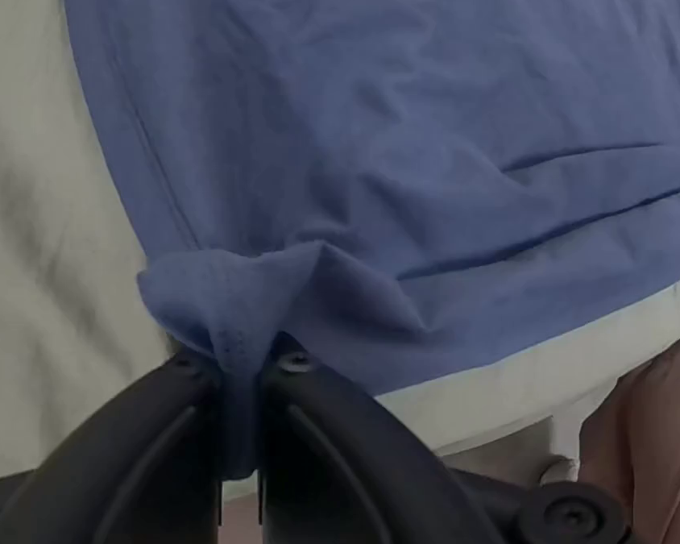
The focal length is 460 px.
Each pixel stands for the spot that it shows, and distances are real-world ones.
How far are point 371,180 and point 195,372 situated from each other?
12.4 centimetres

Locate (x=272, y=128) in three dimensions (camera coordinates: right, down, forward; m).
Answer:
(-0.029, -0.064, 0.196)

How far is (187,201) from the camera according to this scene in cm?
17.8

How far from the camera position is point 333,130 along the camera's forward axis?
0.654 ft

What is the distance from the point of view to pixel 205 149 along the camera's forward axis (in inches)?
7.33

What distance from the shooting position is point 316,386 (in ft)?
0.295

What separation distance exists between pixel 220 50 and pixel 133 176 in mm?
80

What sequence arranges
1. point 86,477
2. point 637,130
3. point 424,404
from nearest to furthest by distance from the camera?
point 86,477, point 424,404, point 637,130

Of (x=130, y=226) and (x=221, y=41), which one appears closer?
(x=130, y=226)

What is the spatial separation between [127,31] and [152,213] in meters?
0.104

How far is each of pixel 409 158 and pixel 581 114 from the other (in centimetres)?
13.2

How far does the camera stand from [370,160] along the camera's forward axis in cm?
19.5

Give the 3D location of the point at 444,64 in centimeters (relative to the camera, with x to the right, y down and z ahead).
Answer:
(6.1, -10.9, 23.1)

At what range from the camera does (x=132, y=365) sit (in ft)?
0.523

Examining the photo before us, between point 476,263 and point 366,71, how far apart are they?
4.23 inches

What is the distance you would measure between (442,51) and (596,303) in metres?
0.159

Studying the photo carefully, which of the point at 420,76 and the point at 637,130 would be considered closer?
the point at 420,76

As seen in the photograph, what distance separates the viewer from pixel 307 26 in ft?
0.703

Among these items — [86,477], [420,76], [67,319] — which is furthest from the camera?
[420,76]

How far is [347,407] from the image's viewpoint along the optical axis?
0.279 ft

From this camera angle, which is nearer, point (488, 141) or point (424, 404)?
point (424, 404)

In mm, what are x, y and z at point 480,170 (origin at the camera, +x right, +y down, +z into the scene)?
(69, -45, 213)

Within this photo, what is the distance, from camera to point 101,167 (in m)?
0.173
